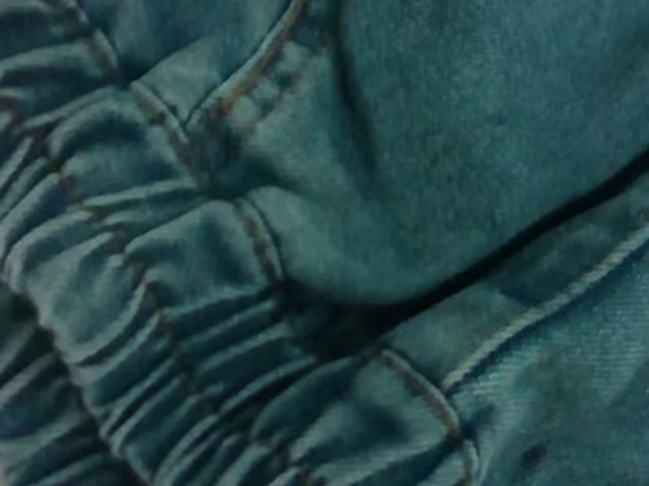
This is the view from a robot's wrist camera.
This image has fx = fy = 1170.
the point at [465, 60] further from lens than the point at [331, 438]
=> Yes.
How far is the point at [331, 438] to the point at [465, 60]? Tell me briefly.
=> Best guess: 8.3 centimetres.
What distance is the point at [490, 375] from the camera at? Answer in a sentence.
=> That's 21.1 centimetres.
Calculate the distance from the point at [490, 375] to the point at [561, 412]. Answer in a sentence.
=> That's roughly 2.4 centimetres.
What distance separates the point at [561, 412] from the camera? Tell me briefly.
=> Around 22.7 centimetres.
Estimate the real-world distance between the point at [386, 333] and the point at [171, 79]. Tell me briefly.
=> Looks like 6.1 centimetres.
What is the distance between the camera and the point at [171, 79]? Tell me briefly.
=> About 21.3 centimetres.
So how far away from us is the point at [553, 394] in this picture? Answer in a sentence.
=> That's 22.1 centimetres.
